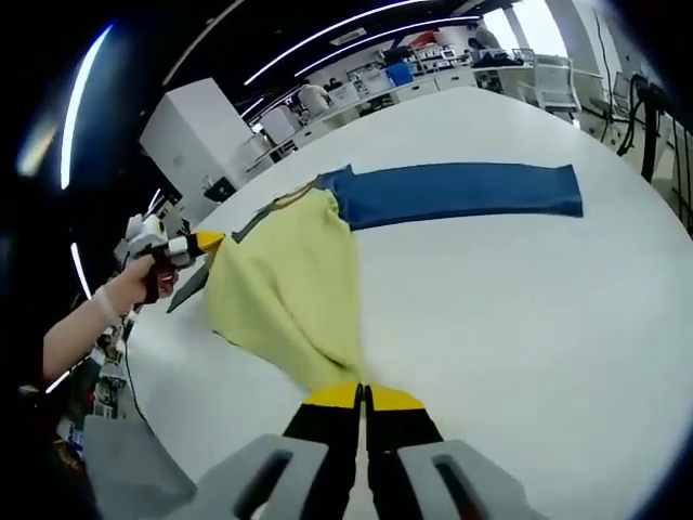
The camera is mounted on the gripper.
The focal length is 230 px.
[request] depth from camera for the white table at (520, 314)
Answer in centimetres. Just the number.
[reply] 11.4
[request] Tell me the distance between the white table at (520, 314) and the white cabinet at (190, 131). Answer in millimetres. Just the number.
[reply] 3353
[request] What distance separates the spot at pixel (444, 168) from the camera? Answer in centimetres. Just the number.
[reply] 25.4
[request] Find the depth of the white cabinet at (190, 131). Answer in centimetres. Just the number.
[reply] 182.3
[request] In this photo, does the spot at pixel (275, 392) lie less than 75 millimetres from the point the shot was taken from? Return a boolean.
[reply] False
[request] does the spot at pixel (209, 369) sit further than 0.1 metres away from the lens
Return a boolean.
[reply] True
